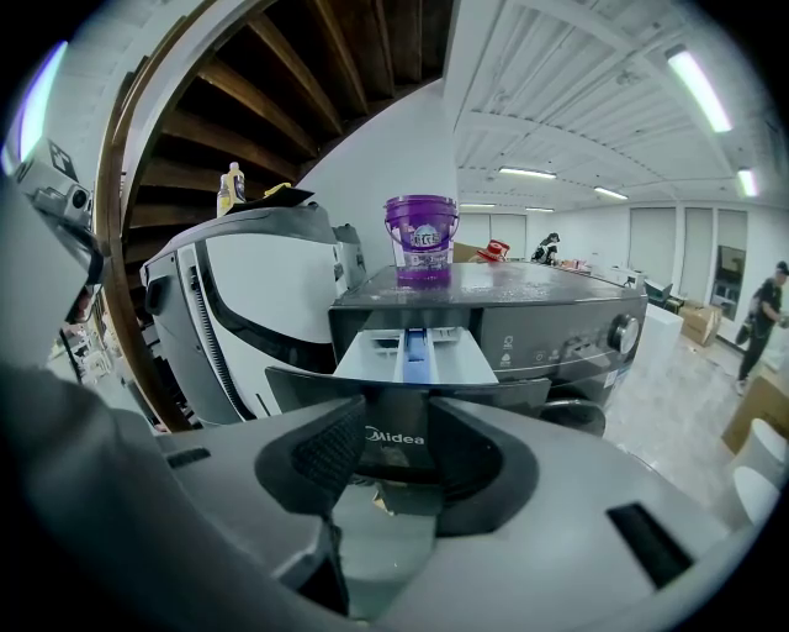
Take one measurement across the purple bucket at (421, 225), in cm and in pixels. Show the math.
True size ≈ 13.5 cm
Edge pixels: (392, 238), (453, 238)
Size in the image = 453 − 392 = 61 px
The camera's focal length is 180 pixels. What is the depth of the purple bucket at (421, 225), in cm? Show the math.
Distance = focal length × true size / size in the image = 180 × 13.5 / 61 = 39.8 cm
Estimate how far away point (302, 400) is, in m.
0.118
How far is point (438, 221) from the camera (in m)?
0.364
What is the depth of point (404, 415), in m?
0.109
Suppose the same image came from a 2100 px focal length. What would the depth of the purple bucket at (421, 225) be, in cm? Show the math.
Distance = focal length × true size / size in the image = 2100 × 13.5 / 61 = 464.8 cm
